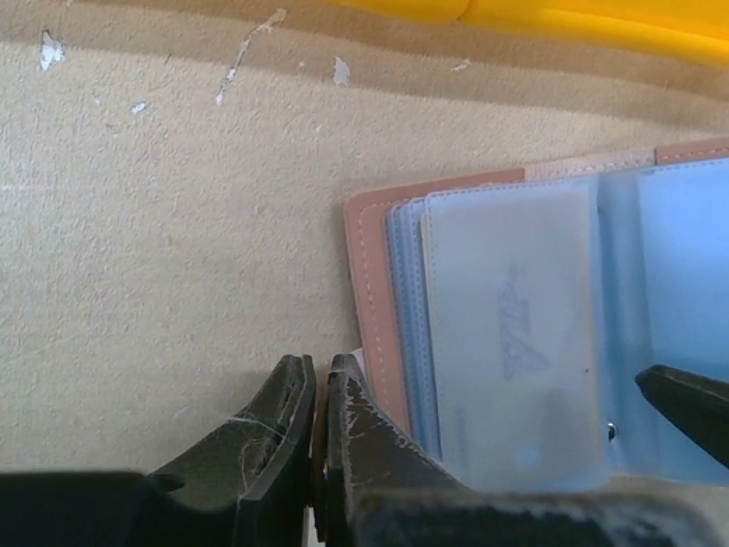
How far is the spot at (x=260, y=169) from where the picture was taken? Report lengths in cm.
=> It's 15.6 cm away.
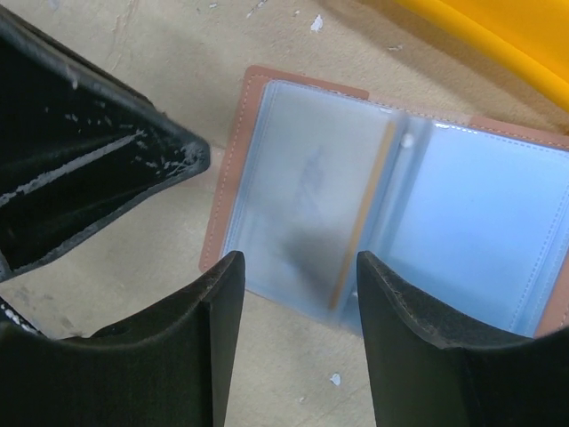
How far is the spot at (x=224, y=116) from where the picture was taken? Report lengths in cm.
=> It's 18.9 cm away.
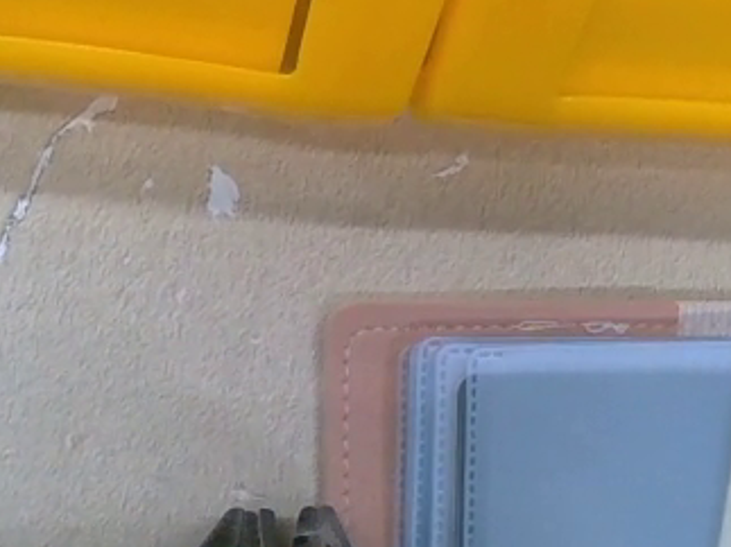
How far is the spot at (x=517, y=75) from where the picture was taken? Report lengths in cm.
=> It's 12.0 cm away.
